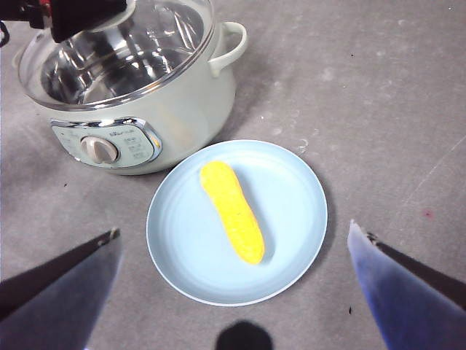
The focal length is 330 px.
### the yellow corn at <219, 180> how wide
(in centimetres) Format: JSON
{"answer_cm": 3.3}

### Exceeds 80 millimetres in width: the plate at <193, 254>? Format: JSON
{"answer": true}

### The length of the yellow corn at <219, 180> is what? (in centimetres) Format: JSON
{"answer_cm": 12.8}

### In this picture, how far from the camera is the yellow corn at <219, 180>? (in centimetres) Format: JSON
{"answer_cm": 36.8}

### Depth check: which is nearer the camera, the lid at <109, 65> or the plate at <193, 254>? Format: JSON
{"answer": "plate"}

